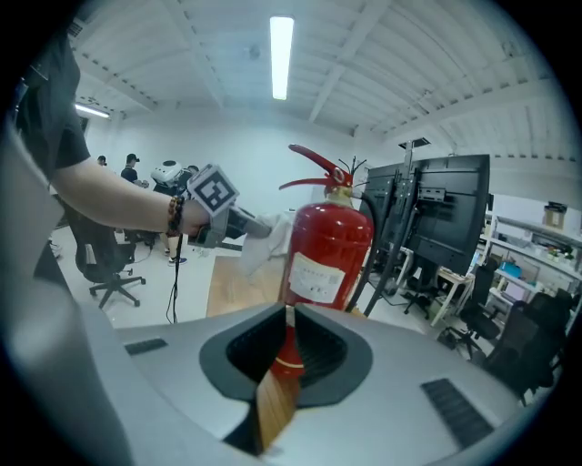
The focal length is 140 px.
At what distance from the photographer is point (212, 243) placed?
25.7 centimetres

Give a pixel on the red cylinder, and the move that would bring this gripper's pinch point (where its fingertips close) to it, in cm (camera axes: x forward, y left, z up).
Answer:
(327, 254), offset (6.0, -5.5, 2.4)

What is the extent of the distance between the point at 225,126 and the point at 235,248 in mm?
2297

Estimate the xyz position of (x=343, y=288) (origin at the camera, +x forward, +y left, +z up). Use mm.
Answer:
(179, -76, -83)

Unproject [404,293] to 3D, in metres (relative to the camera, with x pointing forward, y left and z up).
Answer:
(1.789, -1.925, -1.054)

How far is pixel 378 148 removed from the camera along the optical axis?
2.189m

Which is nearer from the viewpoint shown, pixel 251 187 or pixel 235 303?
pixel 235 303

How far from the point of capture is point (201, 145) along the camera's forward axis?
78.81 inches

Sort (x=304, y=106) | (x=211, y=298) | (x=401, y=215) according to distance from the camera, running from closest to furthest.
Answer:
(x=211, y=298) < (x=401, y=215) < (x=304, y=106)

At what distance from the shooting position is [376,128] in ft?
6.587

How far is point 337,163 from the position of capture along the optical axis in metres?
2.335

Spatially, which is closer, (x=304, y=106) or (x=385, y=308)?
(x=385, y=308)

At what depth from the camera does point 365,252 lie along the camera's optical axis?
0.585 feet

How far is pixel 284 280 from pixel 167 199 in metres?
0.251

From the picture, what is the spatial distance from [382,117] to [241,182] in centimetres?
270.8

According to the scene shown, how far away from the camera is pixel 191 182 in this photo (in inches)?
7.58

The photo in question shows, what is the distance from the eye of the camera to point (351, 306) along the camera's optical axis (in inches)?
10.39

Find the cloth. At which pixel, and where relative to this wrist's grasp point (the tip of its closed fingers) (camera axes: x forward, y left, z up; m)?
(268, 238), offset (0.212, 0.042, 0.034)

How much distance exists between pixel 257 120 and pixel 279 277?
2638mm
